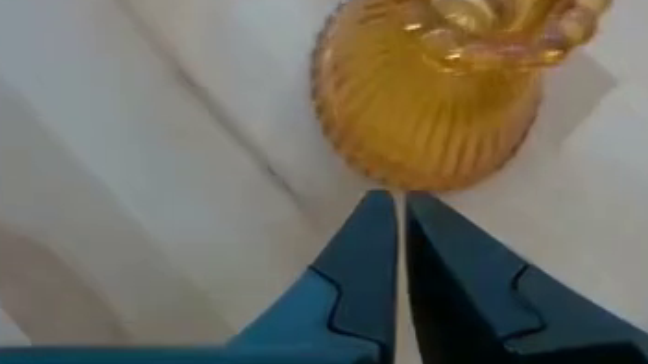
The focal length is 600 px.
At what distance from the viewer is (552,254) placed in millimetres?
175

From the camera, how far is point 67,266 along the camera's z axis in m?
0.185

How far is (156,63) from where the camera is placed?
0.186 m

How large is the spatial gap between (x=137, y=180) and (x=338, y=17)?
7.7cm

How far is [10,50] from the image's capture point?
0.189m

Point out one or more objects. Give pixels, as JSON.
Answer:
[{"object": "amber holder", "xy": [466, 21]}]

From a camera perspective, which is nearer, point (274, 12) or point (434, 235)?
point (434, 235)

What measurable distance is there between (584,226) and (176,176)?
0.122 m

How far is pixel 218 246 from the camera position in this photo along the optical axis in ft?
0.597

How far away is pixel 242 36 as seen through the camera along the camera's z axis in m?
0.184

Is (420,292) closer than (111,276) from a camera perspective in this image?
Yes

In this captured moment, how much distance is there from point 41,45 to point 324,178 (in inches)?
3.84

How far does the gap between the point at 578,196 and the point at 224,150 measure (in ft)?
0.348

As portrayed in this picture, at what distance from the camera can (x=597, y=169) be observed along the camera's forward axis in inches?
6.87

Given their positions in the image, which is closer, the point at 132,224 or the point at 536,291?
the point at 536,291

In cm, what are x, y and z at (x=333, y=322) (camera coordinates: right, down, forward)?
(0.1, 1.4, 6.3)

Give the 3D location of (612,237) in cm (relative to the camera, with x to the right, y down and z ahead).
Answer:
(8.4, 1.6, 17.4)

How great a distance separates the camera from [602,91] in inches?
6.90
